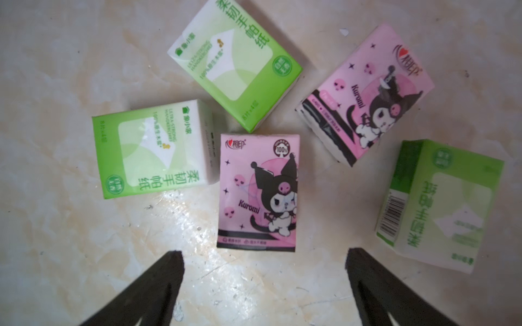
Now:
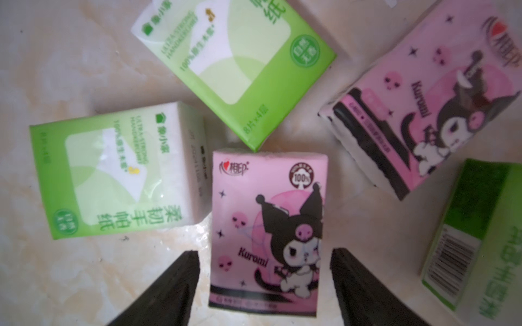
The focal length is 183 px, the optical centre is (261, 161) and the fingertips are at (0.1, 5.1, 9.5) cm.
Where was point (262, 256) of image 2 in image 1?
[255, 205]
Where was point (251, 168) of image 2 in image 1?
[247, 144]
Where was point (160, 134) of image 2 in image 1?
[185, 121]
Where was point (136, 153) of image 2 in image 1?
[168, 134]
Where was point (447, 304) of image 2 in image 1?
[390, 243]
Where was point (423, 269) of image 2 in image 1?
[377, 224]
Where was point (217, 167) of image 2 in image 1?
[224, 144]
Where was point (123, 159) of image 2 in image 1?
[159, 138]
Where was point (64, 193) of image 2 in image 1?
[115, 163]
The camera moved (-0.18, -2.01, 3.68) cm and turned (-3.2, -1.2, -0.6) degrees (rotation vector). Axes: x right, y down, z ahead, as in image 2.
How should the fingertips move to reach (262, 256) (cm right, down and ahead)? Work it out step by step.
Match in image 1: (255, 205)
Lens distortion: small
Corrected for the turn = (255, 205) rotated by (3.2, 1.2, 0.6) degrees = (258, 194)
Parallax in y = 194 - 256 = -62 px
Pixels from centre = 194 - 161 = 33 px
Depth = (focal length * move down - pixels from centre * move ahead) / parallax = (183 * (-2.01) - 33 * 3.68) / (-62) = (-367.83 - 121.44) / (-62) = -489.27 / (-62) = 7.9 cm
Right of the camera ~ 0.0 cm
Down from the camera ~ 3.8 cm
From the fingertips = (right, down, depth) - fingertips = (0.0, 3.8, 7.9) - (0.1, 5.1, 9.5) = (-0.1, -1.3, -1.6) cm
Between the fingers? no
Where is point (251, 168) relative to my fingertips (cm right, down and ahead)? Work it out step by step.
Match in image 1: (247, 144)
Lens distortion: small
Corrected for the turn = (247, 144) rotated by (3.2, 1.2, 0.6) degrees = (251, 134)
Parallax in y = 134 - 168 = -34 px
Pixels from centre = 134 - 161 = -27 px
Depth = (focal length * move down - pixels from centre * move ahead) / parallax = (183 * (-2.01) - (-27) * 3.68) / (-34) = (-367.83 - (-99.36)) / (-34) = -268.47 / (-34) = 7.9 cm
Right of the camera = (x - centre x) * depth / focal length = (251 - 261) * 7.9 / 183 = -0.4 cm
Down from the camera = (y - centre y) * depth / focal length = (168 - 161) * 7.9 / 183 = 0.3 cm
From the fingertips = (right, down, depth) - fingertips = (-0.4, 0.3, 7.9) - (0.1, 5.1, 9.5) = (-0.5, -4.8, -1.6) cm
Between the fingers? no
